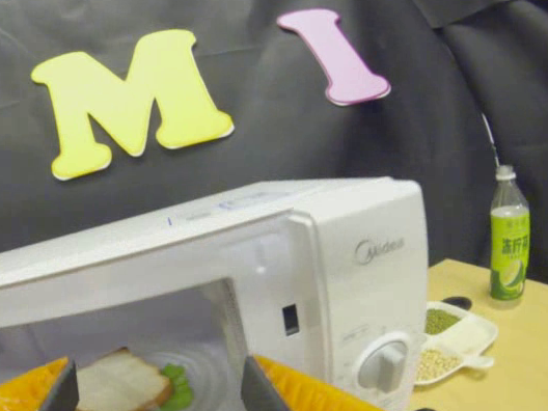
**Which is further off, the surface at column 251, row 141 or the white microwave oven at pixel column 363, row 251?**
surface at column 251, row 141

**Is the surface at column 81, row 96 or is the surface at column 302, row 394 the farther one from the camera?**
surface at column 81, row 96

**Depth reading at the surface at column 131, row 49? Report lengths in cm.**
55.9

**Depth to the surface at column 268, row 85, please. Report lengths in cm.**
63.3

